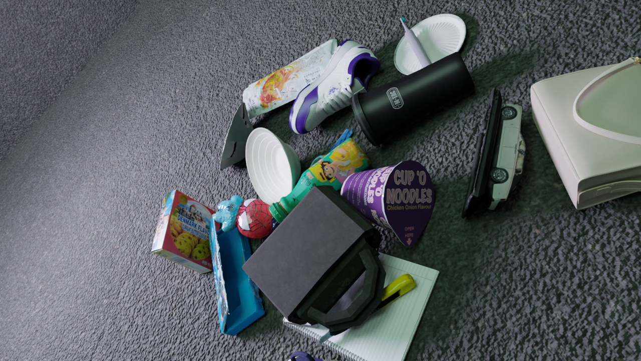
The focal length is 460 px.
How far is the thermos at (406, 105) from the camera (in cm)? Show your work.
Edge pixels: (359, 124), (467, 70)
Real span parallel to the image plane ≈ 22.4 cm
Apparent span = sqrt((467 - 359)^2 + (124 - 70)^2) = 121 px
Distance from the camera = focal length * real span / apparent span = 460 * 22.4 / 121 = 85.2 cm
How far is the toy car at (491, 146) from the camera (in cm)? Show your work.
Edge pixels: (495, 89), (468, 217)
Real span parallel to the image plane ≈ 20.0 cm
Apparent span = sqrt((495 - 468)^2 + (217 - 89)^2) = 131 px
Distance from the camera = focal length * real span / apparent span = 460 * 20.0 / 131 = 70.2 cm
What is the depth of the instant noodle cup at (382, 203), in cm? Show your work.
Edge pixels: (346, 178), (422, 232)
Real span parallel to the image plane ≈ 15.8 cm
Apparent span = sqrt((422 - 346)^2 + (232 - 178)^2) = 93 px
Distance from the camera = focal length * real span / apparent span = 460 * 15.8 / 93 = 78.2 cm
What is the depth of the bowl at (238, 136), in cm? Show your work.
Edge pixels: (243, 102), (224, 169)
Real span parallel to the image plane ≈ 16.8 cm
Apparent span = sqrt((243 - 224)^2 + (169 - 102)^2) = 70 px
Distance from the camera = focal length * real span / apparent span = 460 * 16.8 / 70 = 110.4 cm
